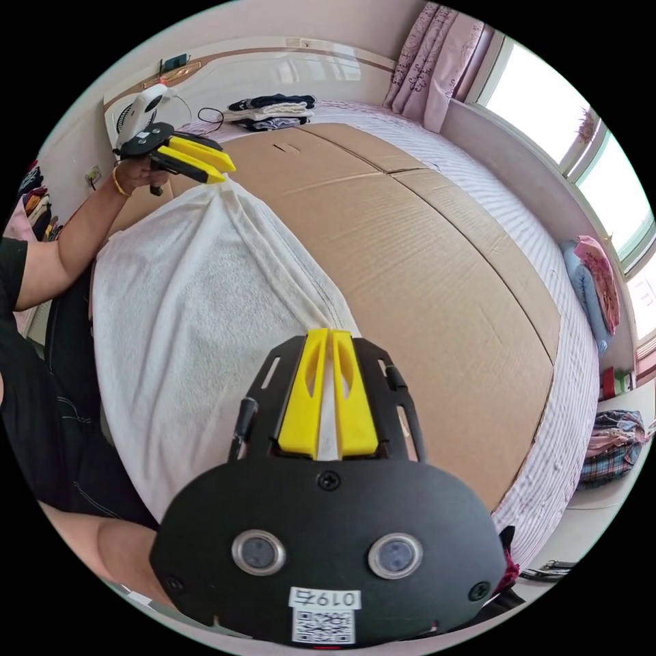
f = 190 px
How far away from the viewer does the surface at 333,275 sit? 25.6 centimetres
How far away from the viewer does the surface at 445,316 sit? 26.2 centimetres
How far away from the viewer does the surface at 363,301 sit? 25.0 centimetres
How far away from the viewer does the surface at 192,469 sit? 14.6 centimetres
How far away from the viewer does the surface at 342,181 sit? 35.3 centimetres
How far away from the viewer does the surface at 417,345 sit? 24.0 centimetres
